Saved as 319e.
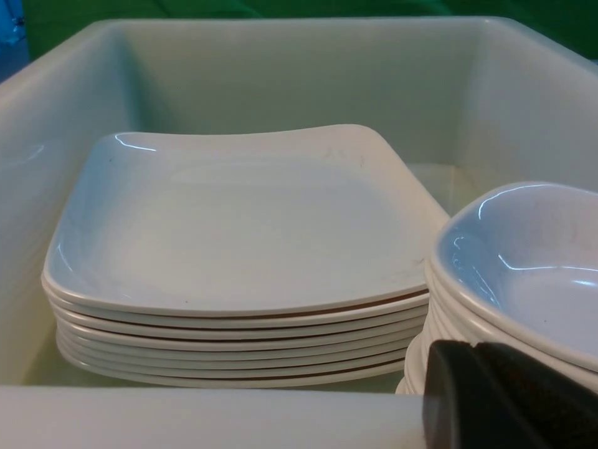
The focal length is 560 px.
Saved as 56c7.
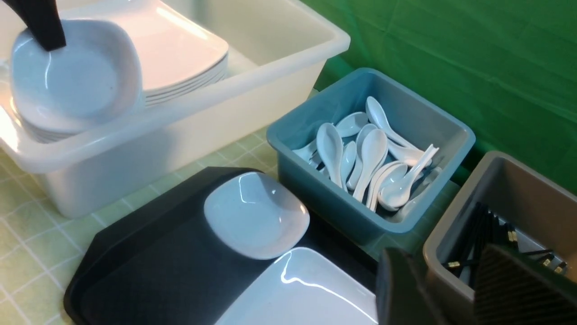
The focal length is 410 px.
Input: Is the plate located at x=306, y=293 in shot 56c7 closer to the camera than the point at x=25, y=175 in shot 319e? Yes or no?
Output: no
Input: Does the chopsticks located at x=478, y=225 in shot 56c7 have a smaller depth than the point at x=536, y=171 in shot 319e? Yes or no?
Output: no
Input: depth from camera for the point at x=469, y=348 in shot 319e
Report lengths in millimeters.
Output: 112 millimetres
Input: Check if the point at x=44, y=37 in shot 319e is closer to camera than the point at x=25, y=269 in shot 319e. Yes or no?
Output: no
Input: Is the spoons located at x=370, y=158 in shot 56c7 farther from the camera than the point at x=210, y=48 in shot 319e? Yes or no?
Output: yes
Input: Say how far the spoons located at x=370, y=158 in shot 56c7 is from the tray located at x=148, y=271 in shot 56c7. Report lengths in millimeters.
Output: 337 millimetres
